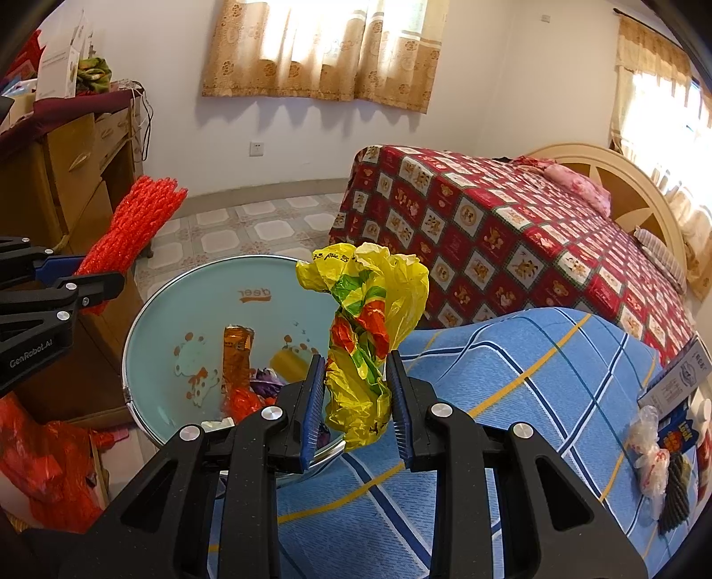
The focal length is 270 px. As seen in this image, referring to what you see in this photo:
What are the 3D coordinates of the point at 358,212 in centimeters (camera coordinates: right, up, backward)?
(2.5, 30.7, -103.3)

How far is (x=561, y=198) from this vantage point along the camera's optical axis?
43.47 inches

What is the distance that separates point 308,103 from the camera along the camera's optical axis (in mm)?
1350

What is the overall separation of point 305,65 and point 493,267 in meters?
1.404

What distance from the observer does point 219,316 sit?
29.1cm

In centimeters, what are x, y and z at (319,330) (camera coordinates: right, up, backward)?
(-3.8, -4.5, -31.8)

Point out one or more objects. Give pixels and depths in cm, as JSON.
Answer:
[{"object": "bin", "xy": [178, 312], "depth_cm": 24.2}, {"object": "yellow plastic bag", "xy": [370, 330], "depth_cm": 12.0}]

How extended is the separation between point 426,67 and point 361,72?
579mm

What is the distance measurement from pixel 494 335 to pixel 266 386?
11.00 inches

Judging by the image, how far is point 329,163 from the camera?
5.693ft

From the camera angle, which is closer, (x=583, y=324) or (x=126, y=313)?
(x=583, y=324)

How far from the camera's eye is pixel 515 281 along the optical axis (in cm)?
57.7

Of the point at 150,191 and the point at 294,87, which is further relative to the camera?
the point at 294,87

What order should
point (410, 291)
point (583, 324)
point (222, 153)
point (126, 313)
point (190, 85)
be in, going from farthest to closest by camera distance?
point (222, 153) > point (190, 85) > point (126, 313) > point (583, 324) > point (410, 291)

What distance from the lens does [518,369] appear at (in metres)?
0.202

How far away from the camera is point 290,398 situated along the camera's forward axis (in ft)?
0.280

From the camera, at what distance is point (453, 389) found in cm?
19.0

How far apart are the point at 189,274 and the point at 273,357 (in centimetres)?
16.4
